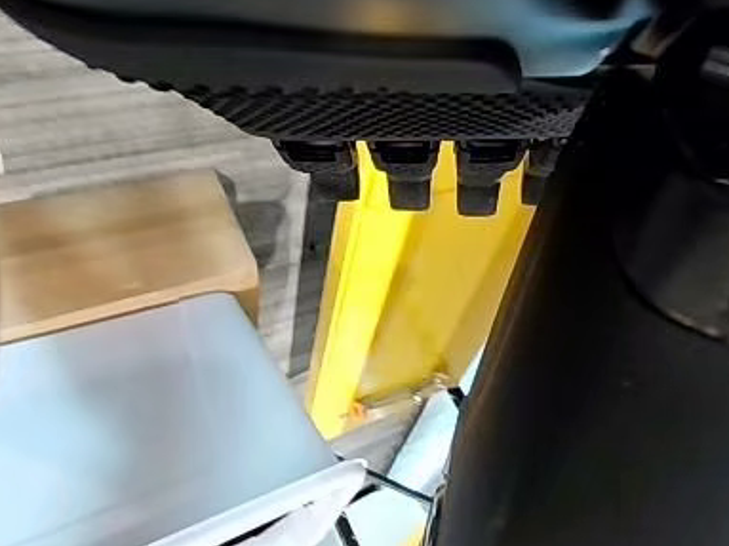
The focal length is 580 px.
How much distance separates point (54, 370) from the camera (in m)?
0.709

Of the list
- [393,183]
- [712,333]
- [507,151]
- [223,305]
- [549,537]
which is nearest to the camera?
[712,333]

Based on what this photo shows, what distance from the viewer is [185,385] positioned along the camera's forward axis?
2.358 feet

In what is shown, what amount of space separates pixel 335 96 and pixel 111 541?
0.639 meters

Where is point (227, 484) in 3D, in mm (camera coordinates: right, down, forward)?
(-144, 224, 648)

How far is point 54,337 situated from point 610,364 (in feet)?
2.547

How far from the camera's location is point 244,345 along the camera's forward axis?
76.2cm

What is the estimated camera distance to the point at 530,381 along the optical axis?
70 mm

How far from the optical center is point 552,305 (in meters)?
0.066

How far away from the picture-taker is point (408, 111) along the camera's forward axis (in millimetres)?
81

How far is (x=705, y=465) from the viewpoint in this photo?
63mm

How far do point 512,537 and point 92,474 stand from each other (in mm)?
656

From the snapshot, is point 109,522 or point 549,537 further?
point 109,522

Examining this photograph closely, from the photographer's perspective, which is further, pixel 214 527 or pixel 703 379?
pixel 214 527

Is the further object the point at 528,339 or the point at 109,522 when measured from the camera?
the point at 109,522

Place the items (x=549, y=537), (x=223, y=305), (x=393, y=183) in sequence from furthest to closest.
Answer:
(x=223, y=305) → (x=393, y=183) → (x=549, y=537)

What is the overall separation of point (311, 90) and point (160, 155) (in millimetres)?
810

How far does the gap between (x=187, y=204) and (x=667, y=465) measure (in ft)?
2.770

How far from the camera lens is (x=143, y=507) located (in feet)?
2.046

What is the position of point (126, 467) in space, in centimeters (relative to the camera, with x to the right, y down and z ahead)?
(-24.5, 20.2, 64.9)

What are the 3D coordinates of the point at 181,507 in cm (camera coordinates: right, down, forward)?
(-18.4, 23.8, 62.8)

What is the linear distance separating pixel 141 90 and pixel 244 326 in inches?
12.47

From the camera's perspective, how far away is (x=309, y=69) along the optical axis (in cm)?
6.1
